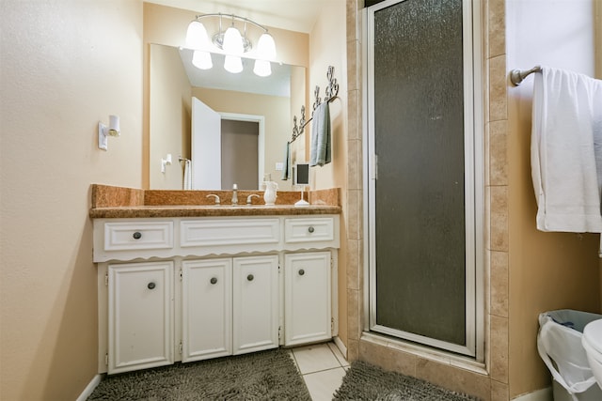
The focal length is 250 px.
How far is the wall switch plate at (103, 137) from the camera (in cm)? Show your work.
Endpoints: (102, 122), (102, 150)
Physical size ≈ 13.7 cm
Size in pixels = 150 - 122 = 28 px
Distance from the camera = focal length · physical size / size in pixels = 250 · 13.7 / 28 = 122.3 cm
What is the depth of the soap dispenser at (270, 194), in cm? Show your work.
Endpoints: (271, 181), (269, 205)
Physical size ≈ 18.2 cm
Size in pixels = √((271 - 269)² + (205 - 181)²) = 24 px
Distance from the camera = focal length · physical size / size in pixels = 250 · 18.2 / 24 = 189.6 cm
